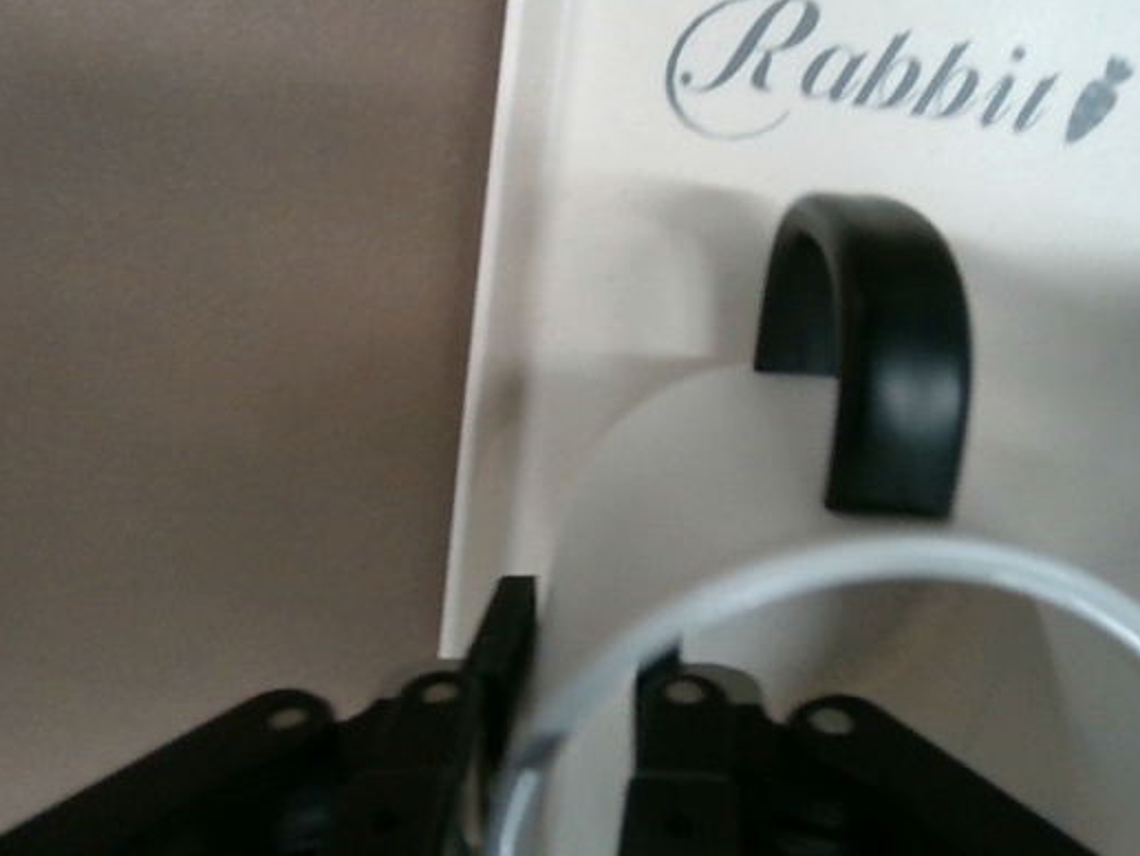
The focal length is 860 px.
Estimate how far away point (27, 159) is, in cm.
16.5
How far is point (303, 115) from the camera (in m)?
0.164
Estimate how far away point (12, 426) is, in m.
0.179
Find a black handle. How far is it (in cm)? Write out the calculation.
Pixel: (863, 292)
Edge pixels: (855, 513), (871, 198)
Size in pixels = sqrt((871 - 855)^2 + (513 - 198)^2) = 315 px
Real size: about 4.4 cm
Depth = focal length * real size / size in pixels = 860 * 4.4 / 315 = 12.0 cm
